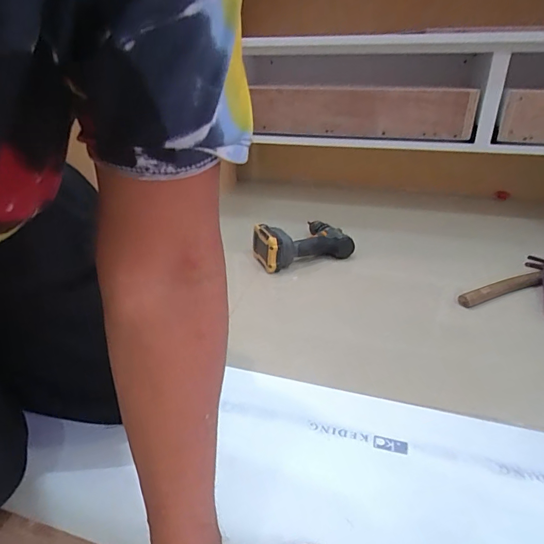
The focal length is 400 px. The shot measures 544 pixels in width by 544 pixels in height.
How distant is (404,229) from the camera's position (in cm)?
128.0

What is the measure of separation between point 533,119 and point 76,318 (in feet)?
3.771

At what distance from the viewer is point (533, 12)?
0.907m

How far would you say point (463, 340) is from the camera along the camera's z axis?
1042 millimetres

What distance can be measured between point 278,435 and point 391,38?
1.162m

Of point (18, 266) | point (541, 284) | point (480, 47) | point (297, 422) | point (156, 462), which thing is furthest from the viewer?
point (480, 47)

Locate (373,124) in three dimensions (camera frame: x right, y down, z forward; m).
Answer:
(0.278, -0.404, 1.084)

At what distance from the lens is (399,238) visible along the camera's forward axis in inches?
50.30

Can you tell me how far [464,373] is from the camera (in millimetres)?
1030

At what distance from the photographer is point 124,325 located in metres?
0.250

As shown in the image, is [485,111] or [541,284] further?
[485,111]

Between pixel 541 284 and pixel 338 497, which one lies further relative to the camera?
pixel 541 284

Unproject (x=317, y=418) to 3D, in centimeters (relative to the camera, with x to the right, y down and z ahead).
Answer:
(5.7, 18.5, 50.1)

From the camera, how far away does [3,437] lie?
1.204 ft

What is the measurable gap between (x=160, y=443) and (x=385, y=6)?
134.0 centimetres

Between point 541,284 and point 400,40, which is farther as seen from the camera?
point 400,40

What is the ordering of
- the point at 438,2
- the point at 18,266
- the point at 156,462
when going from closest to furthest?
the point at 156,462 < the point at 18,266 < the point at 438,2

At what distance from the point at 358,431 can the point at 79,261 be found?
38.8cm

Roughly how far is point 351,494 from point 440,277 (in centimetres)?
83.0

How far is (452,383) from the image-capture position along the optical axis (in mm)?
1060

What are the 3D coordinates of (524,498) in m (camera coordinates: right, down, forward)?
(0.267, 0.241, 0.421)

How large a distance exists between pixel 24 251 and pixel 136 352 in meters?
0.258

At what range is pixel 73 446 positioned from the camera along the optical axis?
472mm
